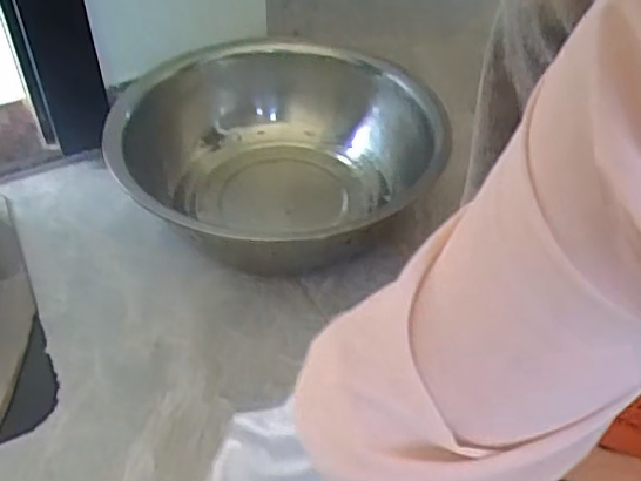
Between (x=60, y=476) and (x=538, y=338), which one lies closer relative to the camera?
(x=538, y=338)

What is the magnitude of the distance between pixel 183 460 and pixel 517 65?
1.446 ft

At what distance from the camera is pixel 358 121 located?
35.23 inches

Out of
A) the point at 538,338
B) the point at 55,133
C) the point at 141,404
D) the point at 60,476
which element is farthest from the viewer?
the point at 55,133

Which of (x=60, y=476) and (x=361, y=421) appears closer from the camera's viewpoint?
(x=361, y=421)

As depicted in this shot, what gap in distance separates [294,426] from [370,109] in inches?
25.23

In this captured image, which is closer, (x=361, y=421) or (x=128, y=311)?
(x=361, y=421)

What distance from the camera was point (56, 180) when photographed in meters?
0.867

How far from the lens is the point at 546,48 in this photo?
35.5 centimetres

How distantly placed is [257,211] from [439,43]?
51.4 cm

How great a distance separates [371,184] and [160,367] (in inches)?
14.11

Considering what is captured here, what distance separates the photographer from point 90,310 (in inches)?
28.27

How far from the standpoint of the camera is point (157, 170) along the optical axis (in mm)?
784

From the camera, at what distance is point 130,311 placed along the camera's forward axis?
723 millimetres

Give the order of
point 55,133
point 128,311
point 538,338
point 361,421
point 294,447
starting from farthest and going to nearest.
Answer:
point 55,133, point 128,311, point 294,447, point 361,421, point 538,338

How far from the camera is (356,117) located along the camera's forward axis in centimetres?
89.8

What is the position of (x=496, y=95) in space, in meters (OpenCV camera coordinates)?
(0.109, -0.090, 0.415)

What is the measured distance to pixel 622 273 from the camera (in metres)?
0.196

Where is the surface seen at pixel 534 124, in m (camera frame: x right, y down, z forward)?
(0.070, -0.038, 0.218)

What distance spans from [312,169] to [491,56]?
50.3 centimetres

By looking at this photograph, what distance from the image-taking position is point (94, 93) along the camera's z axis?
818mm

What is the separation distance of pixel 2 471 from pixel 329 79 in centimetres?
59.1

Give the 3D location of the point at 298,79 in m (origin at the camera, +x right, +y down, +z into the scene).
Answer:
(-0.029, -0.213, 0.885)
